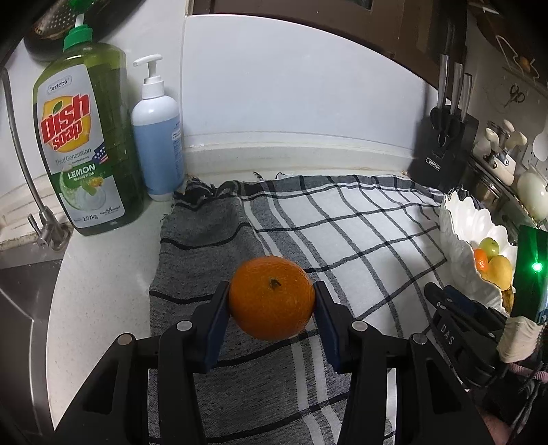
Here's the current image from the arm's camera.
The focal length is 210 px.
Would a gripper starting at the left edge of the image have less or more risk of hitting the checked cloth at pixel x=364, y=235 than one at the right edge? less
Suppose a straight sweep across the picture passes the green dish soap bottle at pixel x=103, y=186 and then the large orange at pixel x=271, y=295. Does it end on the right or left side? right
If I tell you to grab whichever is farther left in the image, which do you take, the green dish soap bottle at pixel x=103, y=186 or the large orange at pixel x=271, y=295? the green dish soap bottle
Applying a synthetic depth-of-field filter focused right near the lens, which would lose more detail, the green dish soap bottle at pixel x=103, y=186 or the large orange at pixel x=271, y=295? the green dish soap bottle
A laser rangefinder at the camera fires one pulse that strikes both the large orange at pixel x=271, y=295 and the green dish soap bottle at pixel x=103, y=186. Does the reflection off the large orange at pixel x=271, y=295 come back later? no
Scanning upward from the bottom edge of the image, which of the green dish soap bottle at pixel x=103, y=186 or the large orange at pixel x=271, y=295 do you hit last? the green dish soap bottle
